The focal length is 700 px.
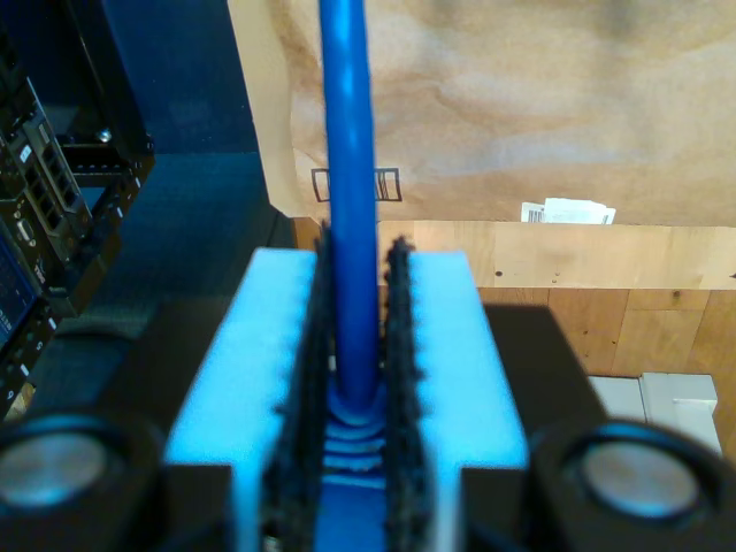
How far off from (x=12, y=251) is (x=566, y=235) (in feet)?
1.74

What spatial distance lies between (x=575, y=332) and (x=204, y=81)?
1.72 m

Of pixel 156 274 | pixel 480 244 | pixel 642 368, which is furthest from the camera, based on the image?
pixel 642 368

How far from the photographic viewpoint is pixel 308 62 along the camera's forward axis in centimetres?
56.2

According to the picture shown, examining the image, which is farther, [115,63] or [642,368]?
[642,368]

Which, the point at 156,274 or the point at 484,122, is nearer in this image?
the point at 484,122

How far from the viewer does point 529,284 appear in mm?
816

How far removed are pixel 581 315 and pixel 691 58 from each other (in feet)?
5.39

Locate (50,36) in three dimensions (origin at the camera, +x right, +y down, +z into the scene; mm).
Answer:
(-273, -198, 589)

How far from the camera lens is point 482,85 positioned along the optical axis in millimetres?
554

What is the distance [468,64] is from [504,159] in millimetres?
86

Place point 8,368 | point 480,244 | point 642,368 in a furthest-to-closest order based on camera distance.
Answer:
point 642,368, point 480,244, point 8,368

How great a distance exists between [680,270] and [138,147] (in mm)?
580

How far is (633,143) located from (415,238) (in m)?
0.28

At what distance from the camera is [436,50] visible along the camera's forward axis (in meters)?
0.54

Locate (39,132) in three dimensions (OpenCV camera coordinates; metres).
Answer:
(-0.242, -0.101, 0.508)

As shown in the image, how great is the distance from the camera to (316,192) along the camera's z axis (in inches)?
24.97

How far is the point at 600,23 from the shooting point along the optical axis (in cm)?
51.1

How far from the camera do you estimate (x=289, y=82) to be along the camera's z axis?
583mm

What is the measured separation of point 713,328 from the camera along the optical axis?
2056 millimetres

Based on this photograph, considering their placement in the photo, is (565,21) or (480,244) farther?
(480,244)

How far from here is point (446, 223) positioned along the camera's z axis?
2.514 feet

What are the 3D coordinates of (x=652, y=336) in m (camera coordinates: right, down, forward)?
(0.825, 0.188, 2.108)
